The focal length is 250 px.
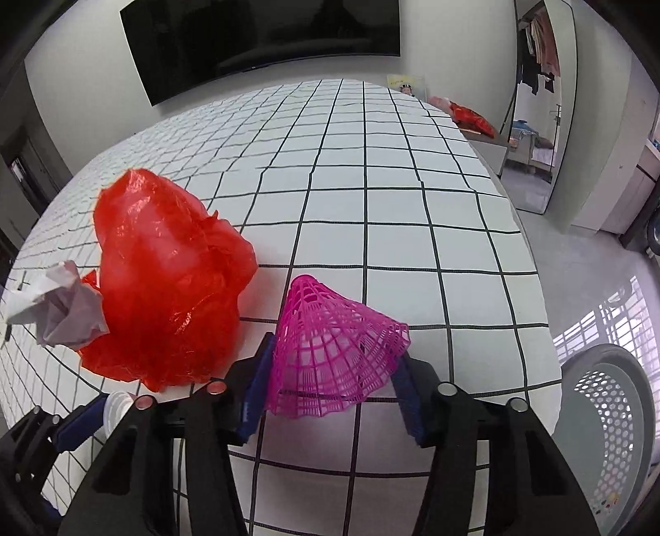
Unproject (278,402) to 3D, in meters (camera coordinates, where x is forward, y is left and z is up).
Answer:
(0.117, 0.027, -0.061)

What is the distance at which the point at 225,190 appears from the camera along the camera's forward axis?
219mm

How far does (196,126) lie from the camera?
0.373 meters

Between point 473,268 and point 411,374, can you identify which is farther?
point 473,268

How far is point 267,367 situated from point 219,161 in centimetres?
26.4

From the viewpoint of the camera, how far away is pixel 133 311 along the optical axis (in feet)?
0.262

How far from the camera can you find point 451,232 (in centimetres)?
16.4

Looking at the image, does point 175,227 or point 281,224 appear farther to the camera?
point 281,224

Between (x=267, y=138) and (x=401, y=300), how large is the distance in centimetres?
26.1

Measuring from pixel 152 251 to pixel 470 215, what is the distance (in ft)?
0.664

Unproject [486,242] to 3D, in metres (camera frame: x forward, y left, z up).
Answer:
(0.157, -0.111, 0.028)

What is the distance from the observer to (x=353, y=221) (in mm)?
178

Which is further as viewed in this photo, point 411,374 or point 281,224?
point 281,224

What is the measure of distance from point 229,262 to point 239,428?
0.074 m

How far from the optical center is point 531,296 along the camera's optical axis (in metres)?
0.130

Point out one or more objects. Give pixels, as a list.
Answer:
- pink mesh cone (334, 351)

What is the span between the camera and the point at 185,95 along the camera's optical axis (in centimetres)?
99.3

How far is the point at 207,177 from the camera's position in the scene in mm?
240
